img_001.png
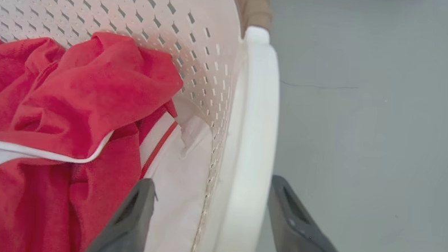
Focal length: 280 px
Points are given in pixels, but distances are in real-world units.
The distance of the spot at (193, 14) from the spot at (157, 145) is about 8 cm.
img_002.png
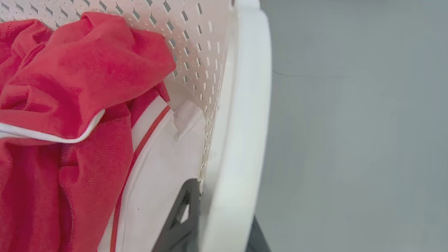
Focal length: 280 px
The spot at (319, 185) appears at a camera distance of 23 cm.
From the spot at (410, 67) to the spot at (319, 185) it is 12 cm.
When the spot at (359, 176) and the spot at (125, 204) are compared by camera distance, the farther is the spot at (359, 176).
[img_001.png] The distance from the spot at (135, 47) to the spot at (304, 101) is 15 cm.
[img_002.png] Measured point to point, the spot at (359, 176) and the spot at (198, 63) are 16 cm apart.
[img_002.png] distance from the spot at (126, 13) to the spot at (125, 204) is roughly 11 cm
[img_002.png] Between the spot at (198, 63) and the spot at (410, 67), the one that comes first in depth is the spot at (198, 63).
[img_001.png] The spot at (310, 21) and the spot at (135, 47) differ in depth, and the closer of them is the spot at (135, 47).
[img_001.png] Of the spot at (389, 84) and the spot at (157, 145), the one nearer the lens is the spot at (157, 145).
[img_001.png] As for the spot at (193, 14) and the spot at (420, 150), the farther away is the spot at (420, 150).
